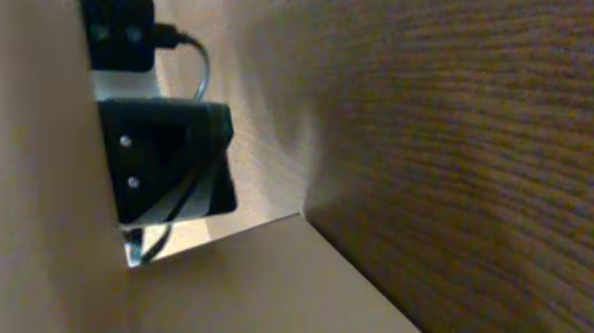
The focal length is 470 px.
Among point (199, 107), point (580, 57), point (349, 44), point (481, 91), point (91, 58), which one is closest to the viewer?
point (580, 57)

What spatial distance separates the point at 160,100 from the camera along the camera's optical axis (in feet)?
0.73

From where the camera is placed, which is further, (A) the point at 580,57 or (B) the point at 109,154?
(B) the point at 109,154

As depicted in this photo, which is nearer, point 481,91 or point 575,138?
point 575,138

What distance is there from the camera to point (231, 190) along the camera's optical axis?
0.869 feet

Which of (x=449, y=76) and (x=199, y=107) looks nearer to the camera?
(x=449, y=76)

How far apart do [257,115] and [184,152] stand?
0.10 meters

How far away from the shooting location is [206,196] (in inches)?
9.47

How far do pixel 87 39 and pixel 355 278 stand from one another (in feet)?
0.61

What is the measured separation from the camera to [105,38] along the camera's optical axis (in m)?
0.25

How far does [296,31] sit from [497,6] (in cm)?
11.7

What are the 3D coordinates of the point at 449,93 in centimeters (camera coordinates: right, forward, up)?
(3.8, 12.2, 1.8)

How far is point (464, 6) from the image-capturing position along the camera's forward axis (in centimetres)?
11.0

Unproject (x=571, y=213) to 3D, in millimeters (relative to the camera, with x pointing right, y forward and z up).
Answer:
(55, 96, -10)

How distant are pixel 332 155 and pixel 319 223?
2.12 inches

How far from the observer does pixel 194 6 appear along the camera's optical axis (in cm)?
40.2

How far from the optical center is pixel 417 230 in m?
0.15

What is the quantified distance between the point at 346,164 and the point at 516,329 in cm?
9.2

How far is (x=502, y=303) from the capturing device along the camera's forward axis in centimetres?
12.3

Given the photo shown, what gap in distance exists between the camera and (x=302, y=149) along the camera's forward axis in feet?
0.80

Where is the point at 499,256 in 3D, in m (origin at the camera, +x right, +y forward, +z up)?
(0.051, 0.120, -0.023)

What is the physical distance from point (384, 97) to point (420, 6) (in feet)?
0.11

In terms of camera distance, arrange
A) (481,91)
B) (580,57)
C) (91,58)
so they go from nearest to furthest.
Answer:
1. (580,57)
2. (481,91)
3. (91,58)
